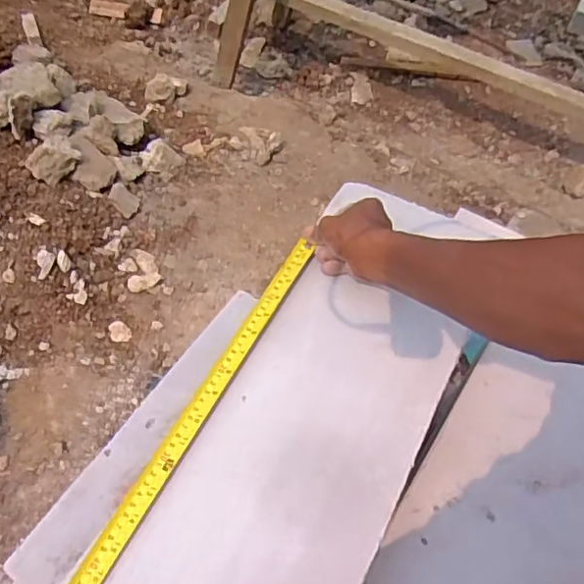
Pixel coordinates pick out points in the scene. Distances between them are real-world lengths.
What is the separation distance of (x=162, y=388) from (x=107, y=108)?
0.965 meters

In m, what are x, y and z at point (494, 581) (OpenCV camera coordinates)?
(0.185, 0.270, 0.590)

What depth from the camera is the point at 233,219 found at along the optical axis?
4.927 ft

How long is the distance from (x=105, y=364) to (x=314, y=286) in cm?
71.7

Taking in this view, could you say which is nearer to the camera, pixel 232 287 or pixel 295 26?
pixel 232 287

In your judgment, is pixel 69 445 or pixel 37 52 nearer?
pixel 69 445

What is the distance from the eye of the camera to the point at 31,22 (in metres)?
1.918

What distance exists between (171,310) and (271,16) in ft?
4.115

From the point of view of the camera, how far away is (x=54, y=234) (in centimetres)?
124.0

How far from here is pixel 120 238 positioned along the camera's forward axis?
134.5cm

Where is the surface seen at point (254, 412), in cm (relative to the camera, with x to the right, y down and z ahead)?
(-3.7, 11.1, 54.9)

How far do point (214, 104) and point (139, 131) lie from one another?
326 millimetres

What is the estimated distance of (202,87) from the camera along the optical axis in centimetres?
180.8

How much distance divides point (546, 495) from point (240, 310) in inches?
22.37

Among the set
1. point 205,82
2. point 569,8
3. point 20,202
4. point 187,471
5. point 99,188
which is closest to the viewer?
point 187,471

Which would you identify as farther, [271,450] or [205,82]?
[205,82]

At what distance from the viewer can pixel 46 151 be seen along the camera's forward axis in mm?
1301

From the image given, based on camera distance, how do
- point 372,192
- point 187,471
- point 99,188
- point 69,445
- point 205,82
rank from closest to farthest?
point 187,471, point 372,192, point 69,445, point 99,188, point 205,82

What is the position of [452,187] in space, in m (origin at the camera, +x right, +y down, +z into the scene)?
(0.469, -0.313, 1.818)

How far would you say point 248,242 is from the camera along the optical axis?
1.462 m

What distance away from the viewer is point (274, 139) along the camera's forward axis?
1.636 meters

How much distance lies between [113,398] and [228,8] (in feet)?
3.833

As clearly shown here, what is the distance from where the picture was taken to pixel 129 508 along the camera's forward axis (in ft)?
1.577
